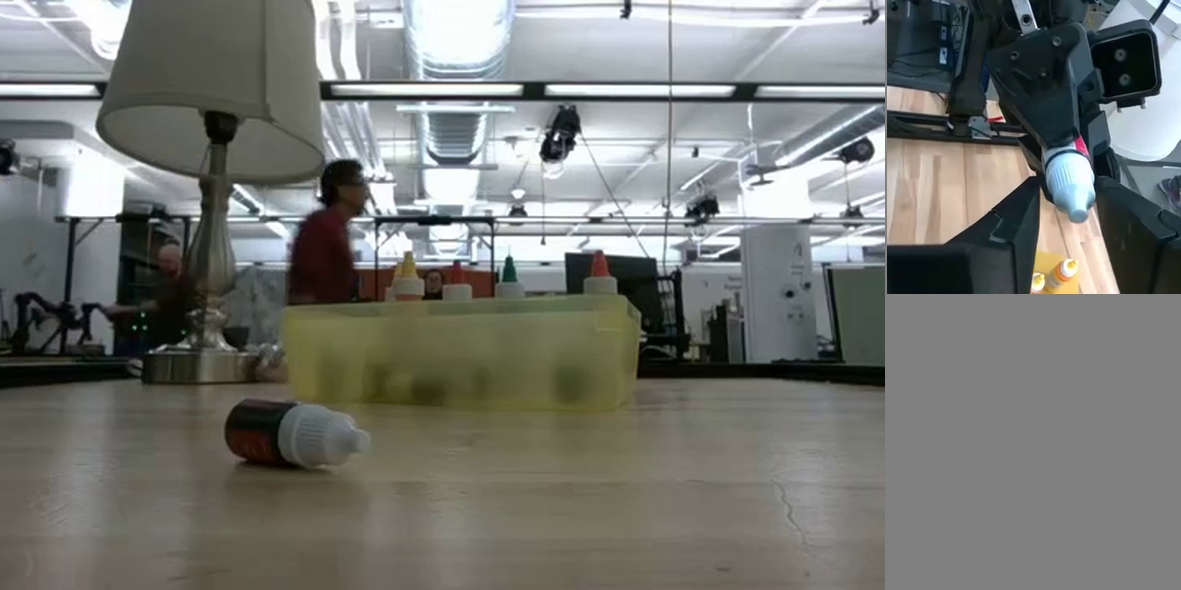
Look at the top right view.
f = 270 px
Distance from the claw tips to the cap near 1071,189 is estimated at 2.3 cm.
